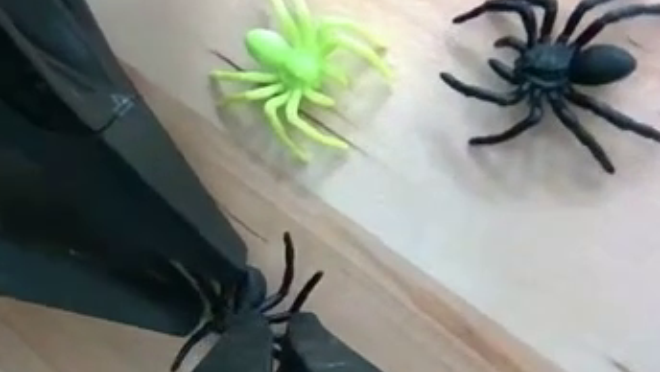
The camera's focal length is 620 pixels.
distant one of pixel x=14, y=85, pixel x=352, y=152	pixel x=352, y=152
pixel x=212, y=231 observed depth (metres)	0.106
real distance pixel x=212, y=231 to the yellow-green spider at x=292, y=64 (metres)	0.033
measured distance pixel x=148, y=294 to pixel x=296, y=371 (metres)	0.035
